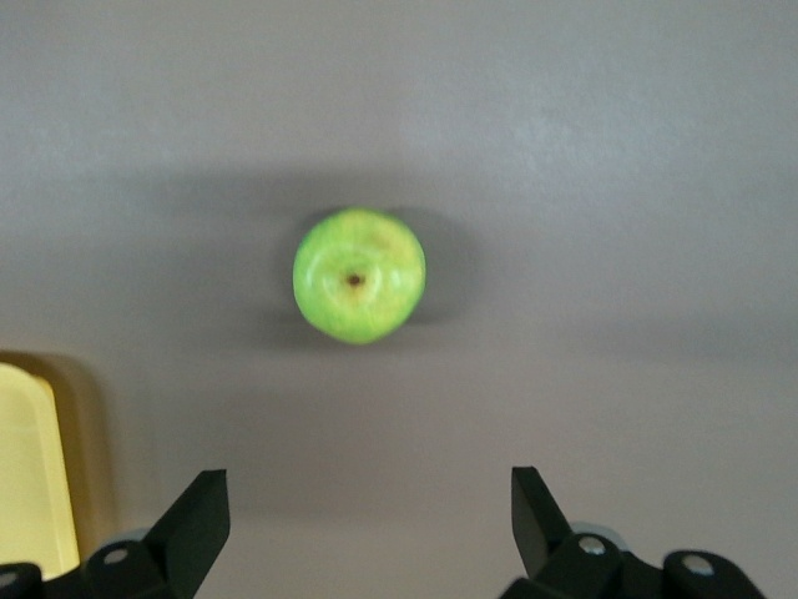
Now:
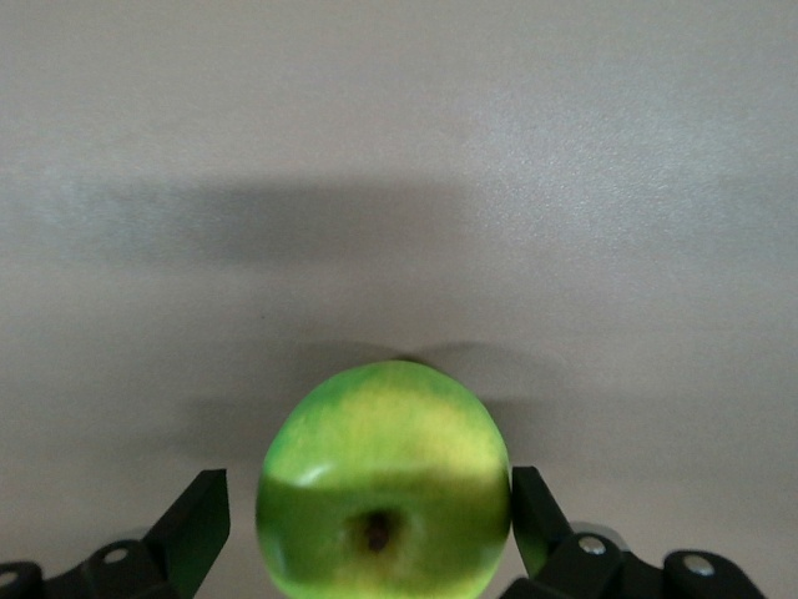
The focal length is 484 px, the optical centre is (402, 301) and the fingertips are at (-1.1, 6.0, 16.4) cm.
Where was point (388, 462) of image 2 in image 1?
[361, 241]
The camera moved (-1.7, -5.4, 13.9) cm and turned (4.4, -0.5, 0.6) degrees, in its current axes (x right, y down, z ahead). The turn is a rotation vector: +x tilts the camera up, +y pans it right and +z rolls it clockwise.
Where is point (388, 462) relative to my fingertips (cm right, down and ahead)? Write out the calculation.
Same point in image 1: (361, 241)
Lens distortion: small
Without the rotation = (361, 241) rotated by (-4.4, 0.5, -0.6) degrees = (365, 279)
Shift in y = 279 − 462 = -183 px
Pixels from centre = 279 − 301 = -22 px
Depth = (focal length × move down − pixels from centre × move ahead) ÷ shift = (484 × (-5.4) − (-22) × 13.9) ÷ (-183) = (-2613.6 − (-305.8)) ÷ (-183) = -2307.8 ÷ (-183) = 12.6 cm
Right of the camera = (x − centre x) × depth ÷ focal length = (388 − 402) × 12.6 ÷ 484 = -0.4 cm
Down from the camera = (y − centre y) × depth ÷ focal length = (462 − 301) × 12.6 ÷ 484 = 4.2 cm
From the fingertips = (right, down, depth) − fingertips = (-0.4, 4.2, 12.6) − (-1.1, 6.0, 16.4) = (0.7, -1.8, -3.8) cm
Is that point where the fingertips would close? no
